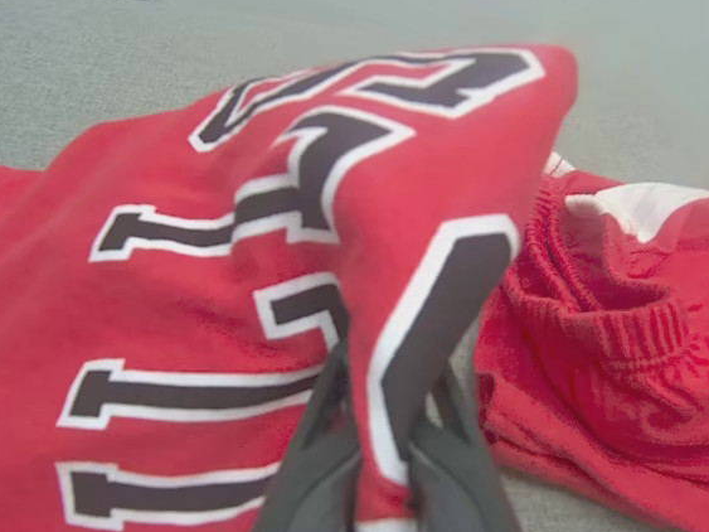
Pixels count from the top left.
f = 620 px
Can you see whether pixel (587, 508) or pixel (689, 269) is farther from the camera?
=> Pixel (689, 269).
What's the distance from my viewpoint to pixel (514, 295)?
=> About 0.200 metres.
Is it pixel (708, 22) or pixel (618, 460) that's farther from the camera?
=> Pixel (708, 22).
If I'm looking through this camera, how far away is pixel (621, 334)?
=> About 0.170 metres.
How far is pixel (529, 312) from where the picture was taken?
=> About 0.194 metres.
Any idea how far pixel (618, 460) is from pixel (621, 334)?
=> About 0.040 metres.
